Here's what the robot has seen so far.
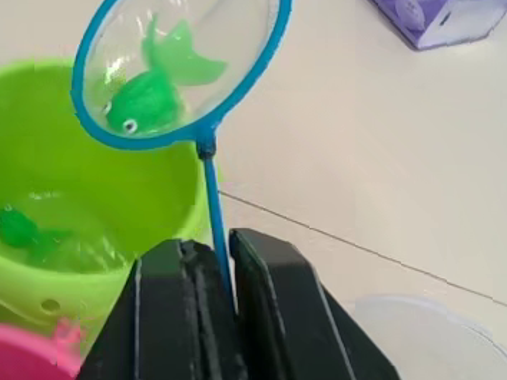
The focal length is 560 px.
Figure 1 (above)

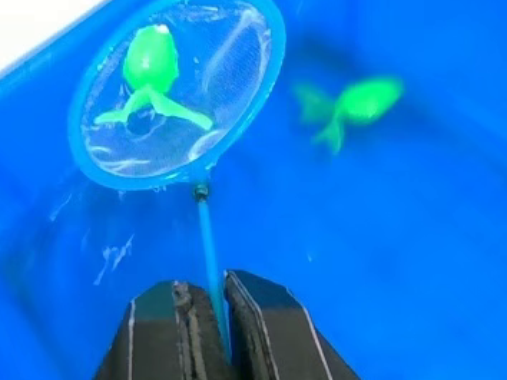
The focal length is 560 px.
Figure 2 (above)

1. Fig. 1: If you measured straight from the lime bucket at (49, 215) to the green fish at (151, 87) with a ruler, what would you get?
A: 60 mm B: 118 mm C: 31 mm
B
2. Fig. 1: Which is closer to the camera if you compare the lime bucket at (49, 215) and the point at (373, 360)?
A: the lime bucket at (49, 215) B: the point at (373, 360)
B
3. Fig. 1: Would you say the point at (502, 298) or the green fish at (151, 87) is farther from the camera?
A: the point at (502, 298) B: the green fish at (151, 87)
A
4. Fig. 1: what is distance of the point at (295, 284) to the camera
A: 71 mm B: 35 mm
A
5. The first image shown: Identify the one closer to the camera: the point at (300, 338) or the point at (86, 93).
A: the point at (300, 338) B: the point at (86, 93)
A
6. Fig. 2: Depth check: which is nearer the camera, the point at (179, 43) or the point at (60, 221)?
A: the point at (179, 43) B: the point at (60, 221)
A
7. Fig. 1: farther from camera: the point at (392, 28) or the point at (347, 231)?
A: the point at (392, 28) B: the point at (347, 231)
A
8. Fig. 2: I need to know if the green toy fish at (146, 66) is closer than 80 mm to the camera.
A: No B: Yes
A
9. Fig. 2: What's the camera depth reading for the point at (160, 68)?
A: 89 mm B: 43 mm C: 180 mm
C
